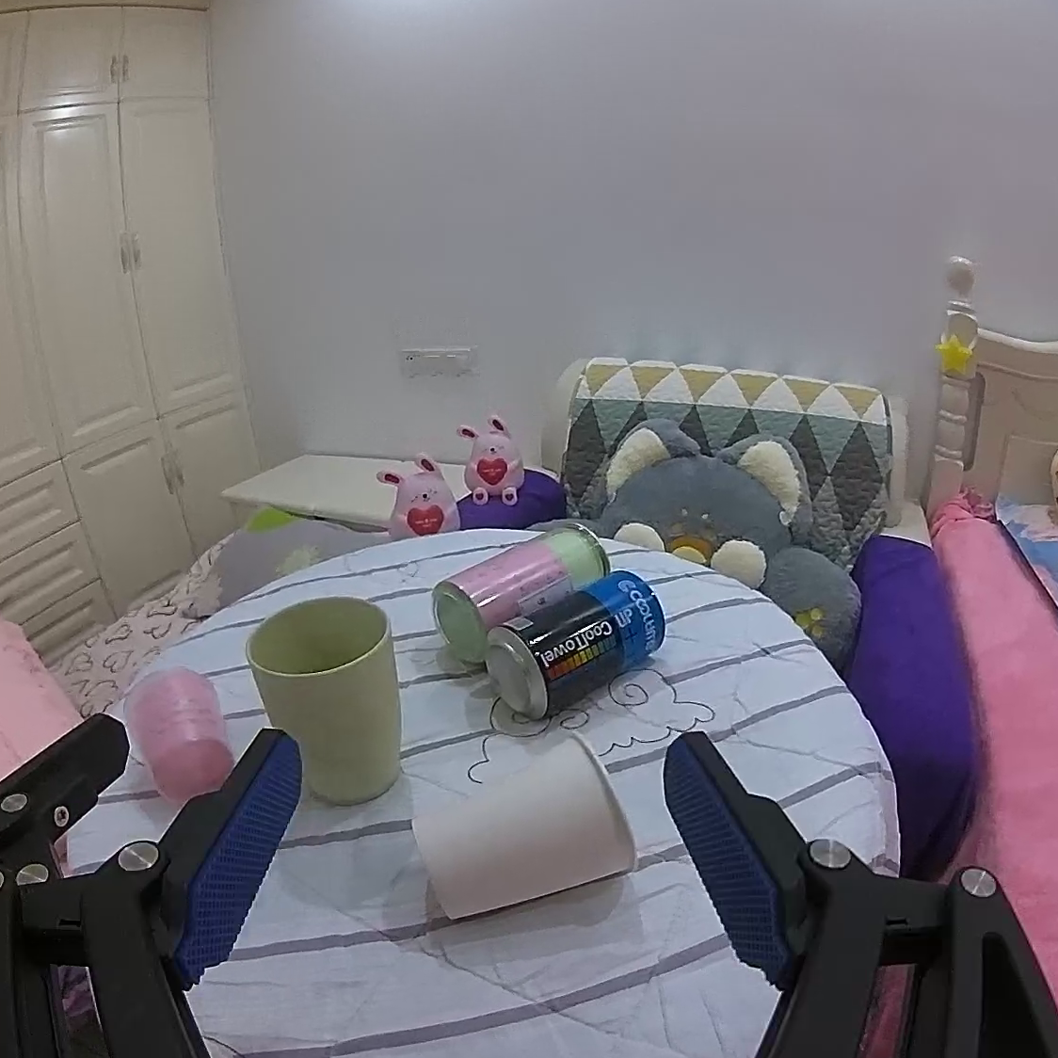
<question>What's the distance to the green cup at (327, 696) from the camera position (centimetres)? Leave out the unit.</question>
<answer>27</answer>
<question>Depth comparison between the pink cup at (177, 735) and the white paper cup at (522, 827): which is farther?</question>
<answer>pink cup</answer>
